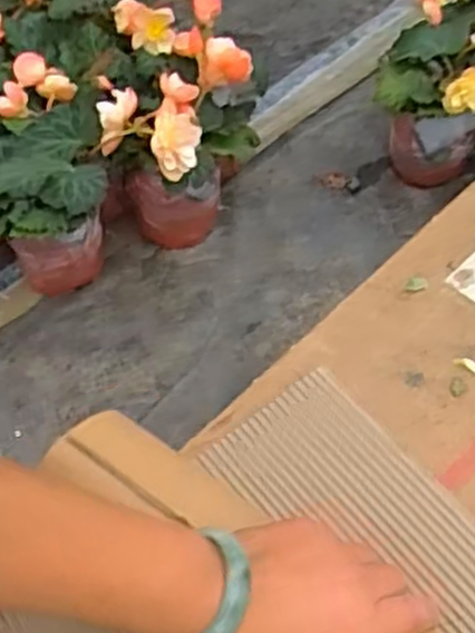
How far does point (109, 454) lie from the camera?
42.0cm

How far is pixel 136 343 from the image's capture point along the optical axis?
876 mm

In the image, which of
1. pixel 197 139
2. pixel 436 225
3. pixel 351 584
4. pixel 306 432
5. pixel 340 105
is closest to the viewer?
pixel 351 584

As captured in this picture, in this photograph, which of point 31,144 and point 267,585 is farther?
point 31,144

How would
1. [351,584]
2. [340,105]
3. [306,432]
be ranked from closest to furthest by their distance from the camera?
[351,584], [306,432], [340,105]

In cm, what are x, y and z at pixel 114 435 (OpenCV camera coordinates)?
(-6.7, 6.6, 43.2)

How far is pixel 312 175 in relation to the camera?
1.01 m

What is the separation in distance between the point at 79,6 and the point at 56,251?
28.9 centimetres

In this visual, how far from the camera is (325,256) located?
92.9 centimetres

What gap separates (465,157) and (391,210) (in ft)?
0.33

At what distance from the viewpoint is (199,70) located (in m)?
0.85

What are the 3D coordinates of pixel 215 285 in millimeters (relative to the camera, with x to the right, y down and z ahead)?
(-24, -33, 921)

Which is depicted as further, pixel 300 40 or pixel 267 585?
pixel 300 40

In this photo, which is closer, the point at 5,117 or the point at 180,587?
the point at 180,587

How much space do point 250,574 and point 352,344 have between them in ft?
0.88

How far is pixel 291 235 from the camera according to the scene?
94.9 cm

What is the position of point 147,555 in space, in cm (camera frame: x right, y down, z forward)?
(-3.5, 9.4, 30.4)

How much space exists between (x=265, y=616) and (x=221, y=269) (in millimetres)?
631

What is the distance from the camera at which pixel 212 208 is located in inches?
36.68

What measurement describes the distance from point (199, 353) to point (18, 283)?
24.0cm

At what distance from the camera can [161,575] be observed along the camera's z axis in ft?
1.00

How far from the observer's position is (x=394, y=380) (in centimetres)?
55.7

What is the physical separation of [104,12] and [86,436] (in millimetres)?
657
